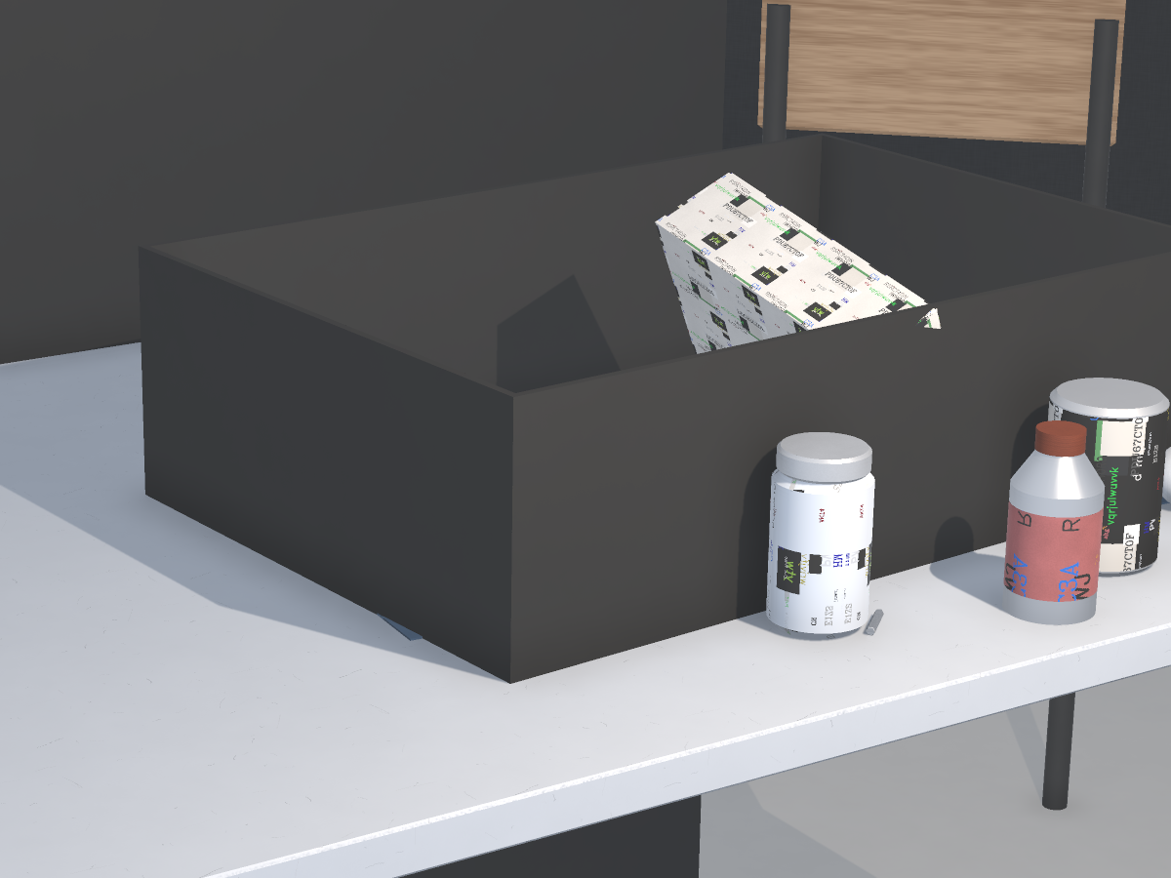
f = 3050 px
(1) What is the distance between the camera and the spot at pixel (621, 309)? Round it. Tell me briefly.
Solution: Around 7 ft.
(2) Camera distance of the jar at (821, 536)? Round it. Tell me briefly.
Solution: Roughly 6 ft.
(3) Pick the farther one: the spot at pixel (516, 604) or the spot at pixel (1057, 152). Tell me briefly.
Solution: The spot at pixel (1057, 152) lies farther out.
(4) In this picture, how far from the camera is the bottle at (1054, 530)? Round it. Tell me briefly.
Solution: Around 6 ft.
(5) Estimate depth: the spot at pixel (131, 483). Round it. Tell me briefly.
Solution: The camera is 7 ft from the spot at pixel (131, 483).
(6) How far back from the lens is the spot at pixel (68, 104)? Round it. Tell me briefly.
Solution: That's 7 ft.
